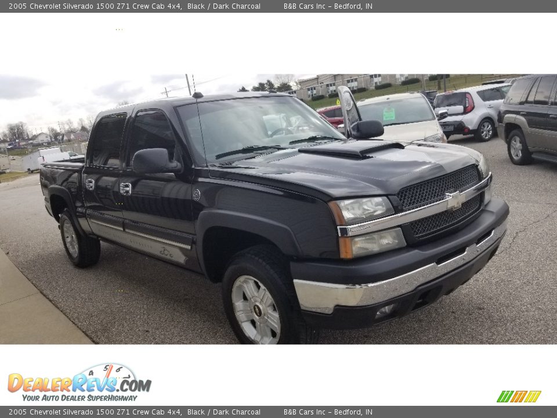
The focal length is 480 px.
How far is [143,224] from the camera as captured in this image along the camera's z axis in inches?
167

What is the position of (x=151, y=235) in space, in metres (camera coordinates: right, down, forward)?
(-1.10, 0.23, 4.14)

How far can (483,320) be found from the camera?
11.7 feet

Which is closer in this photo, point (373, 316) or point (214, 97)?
point (373, 316)

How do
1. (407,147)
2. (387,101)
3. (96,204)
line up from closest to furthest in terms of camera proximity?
(407,147), (96,204), (387,101)

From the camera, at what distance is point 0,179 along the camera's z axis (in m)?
34.7

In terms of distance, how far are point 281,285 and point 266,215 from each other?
0.44 meters

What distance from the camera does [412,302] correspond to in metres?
2.79

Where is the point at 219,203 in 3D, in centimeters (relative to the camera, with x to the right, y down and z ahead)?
(-41, -4, 333)

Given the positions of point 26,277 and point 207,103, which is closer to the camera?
point 207,103

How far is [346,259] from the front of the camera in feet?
8.82

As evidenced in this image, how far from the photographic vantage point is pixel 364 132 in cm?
448

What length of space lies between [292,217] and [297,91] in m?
3.21

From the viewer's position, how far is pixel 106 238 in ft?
16.6

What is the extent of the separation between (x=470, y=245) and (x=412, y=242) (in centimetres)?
51

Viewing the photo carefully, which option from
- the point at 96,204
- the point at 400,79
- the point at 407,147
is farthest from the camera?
the point at 400,79

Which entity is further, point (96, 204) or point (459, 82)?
point (459, 82)

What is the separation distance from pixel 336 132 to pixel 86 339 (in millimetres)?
2824

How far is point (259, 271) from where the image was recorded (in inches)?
120

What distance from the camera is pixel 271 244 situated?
3178 mm

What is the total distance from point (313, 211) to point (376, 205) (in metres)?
0.37

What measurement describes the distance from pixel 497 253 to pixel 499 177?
421 centimetres

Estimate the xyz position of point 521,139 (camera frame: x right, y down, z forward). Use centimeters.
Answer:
(457, -130, 896)
